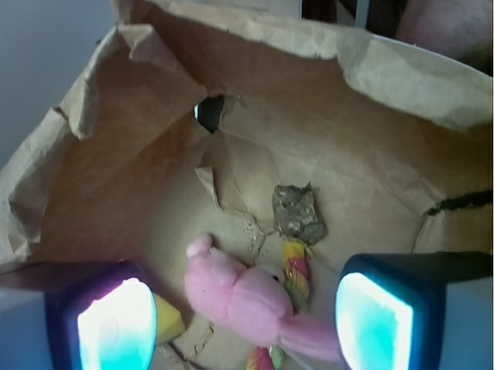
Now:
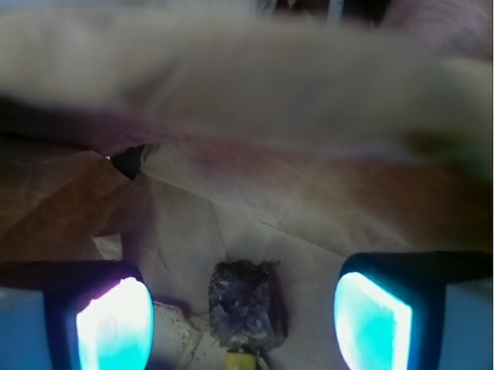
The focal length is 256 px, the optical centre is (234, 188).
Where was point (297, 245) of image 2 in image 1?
[333, 176]
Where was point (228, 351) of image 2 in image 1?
[285, 240]
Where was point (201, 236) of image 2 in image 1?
[263, 171]
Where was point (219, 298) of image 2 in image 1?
[280, 202]
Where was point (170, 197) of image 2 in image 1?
[240, 146]
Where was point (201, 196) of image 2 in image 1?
[262, 144]
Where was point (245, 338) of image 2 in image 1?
[297, 225]
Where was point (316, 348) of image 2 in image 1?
[345, 243]
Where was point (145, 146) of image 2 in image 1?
[223, 106]
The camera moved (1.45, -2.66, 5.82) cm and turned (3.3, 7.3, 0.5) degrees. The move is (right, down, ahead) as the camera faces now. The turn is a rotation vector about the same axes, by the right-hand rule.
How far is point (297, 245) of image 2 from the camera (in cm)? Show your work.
Same point in image 1: (333, 176)
Lens distortion: small
Without the rotation = (333, 176) rotated by (-3.3, -7.3, -0.5) degrees = (297, 190)
Shift in y = 190 − 245 = -55 px
Pixels from centre = 190 − 188 = 2 px
Depth = (focal length × move down − pixels from centre × move ahead) ÷ shift = (256 × (-2.66) − 2 × 5.82) ÷ (-55) = (-680.96 − 11.64) ÷ (-55) = -692.6 ÷ (-55) = 12.6 cm
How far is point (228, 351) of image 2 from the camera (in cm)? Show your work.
Same point in image 1: (285, 240)
Lens distortion: too large to triangulate
Depth ≈ 10.9 cm
